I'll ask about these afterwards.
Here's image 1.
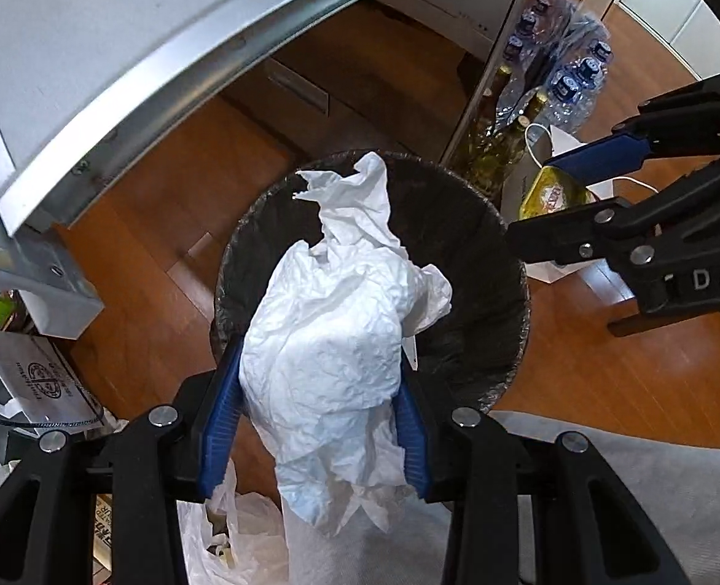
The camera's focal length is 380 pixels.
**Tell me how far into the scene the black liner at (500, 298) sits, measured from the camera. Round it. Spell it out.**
fourteen inches

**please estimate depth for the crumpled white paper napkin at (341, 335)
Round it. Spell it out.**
three inches

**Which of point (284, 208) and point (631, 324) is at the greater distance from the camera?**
point (631, 324)

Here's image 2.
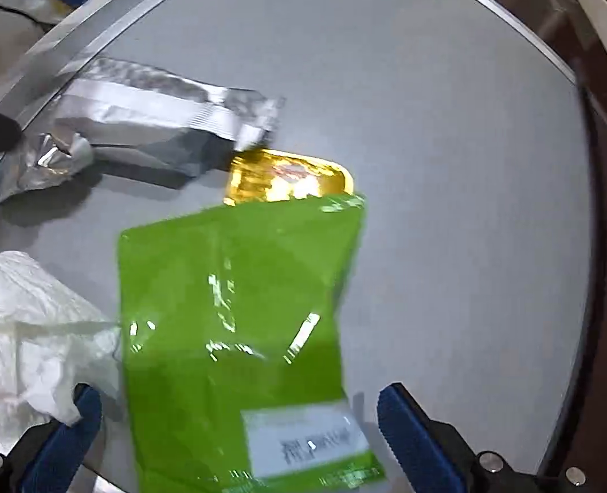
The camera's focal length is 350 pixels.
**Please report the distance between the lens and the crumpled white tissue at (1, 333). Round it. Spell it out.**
three inches

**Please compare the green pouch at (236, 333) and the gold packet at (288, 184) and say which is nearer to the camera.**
the green pouch

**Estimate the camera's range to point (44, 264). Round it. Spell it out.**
five inches

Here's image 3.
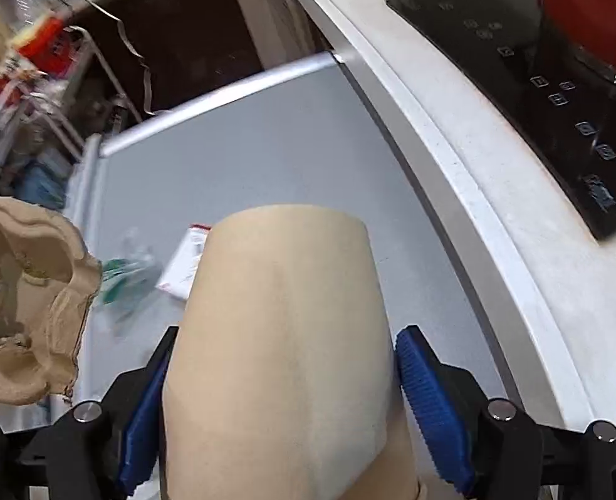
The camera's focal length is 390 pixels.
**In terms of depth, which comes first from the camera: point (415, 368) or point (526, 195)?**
point (415, 368)

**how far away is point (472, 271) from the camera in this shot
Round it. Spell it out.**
eight inches

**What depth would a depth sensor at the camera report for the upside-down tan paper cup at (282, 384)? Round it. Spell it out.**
three inches

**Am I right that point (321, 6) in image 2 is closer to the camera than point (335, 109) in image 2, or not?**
no

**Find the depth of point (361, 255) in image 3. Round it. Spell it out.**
four inches

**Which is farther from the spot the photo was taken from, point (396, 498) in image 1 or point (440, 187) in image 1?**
point (440, 187) in image 1

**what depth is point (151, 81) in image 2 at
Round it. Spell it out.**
five inches

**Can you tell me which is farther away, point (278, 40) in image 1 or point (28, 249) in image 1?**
point (278, 40) in image 1

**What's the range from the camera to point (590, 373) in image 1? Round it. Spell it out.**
thirty-two inches

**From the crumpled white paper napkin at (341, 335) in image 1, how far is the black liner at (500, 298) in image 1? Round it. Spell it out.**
twelve inches

